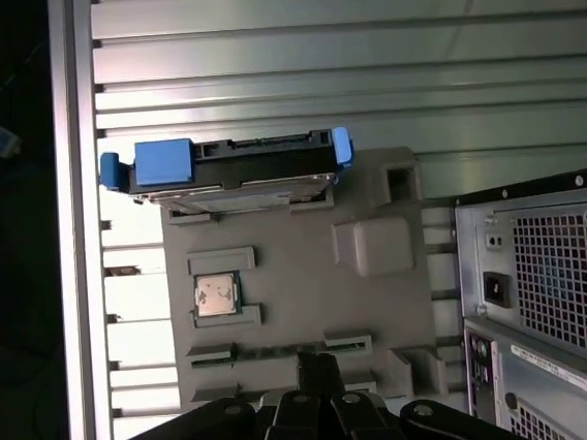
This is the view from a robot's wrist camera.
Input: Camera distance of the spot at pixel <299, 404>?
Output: 10.8 centimetres
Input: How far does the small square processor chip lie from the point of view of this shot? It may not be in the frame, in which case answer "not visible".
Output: 33.0 centimetres
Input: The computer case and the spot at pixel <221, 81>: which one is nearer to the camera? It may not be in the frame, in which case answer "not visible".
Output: the computer case
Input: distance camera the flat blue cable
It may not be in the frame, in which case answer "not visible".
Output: not visible
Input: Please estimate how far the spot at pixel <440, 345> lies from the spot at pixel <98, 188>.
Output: 32.4 centimetres
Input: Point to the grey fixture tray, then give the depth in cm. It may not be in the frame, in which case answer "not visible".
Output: <368, 305>, 34.4 centimetres
